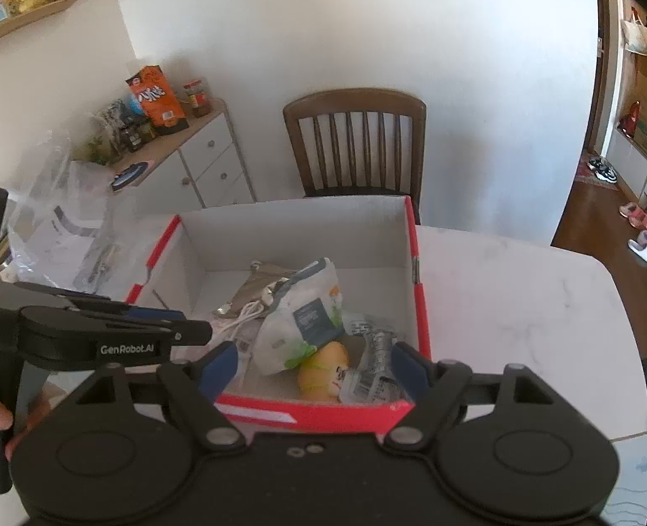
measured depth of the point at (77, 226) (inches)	19.5
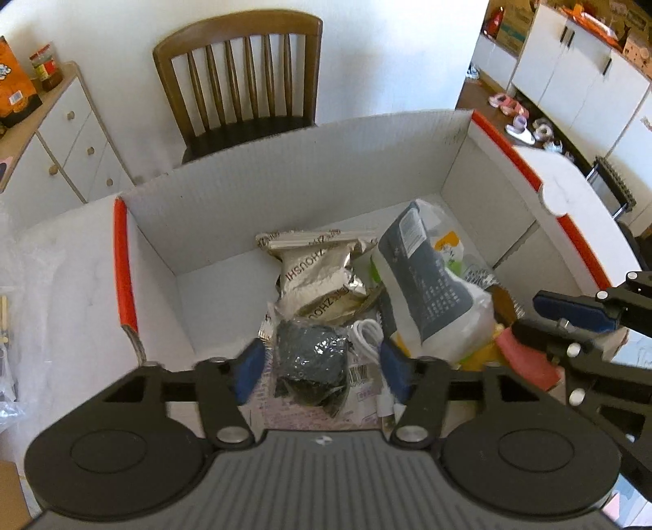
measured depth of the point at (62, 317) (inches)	8.8
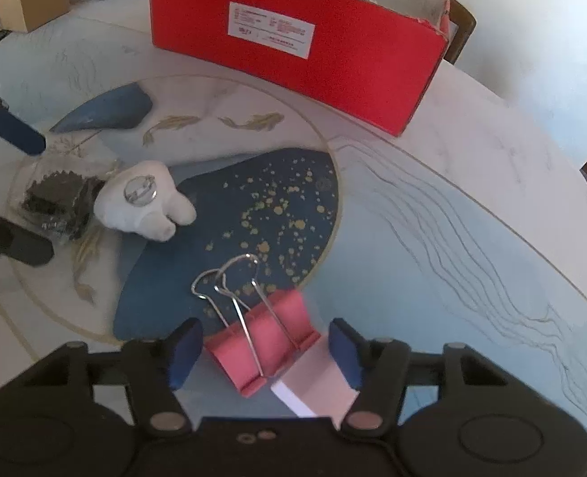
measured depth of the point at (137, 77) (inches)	10.8
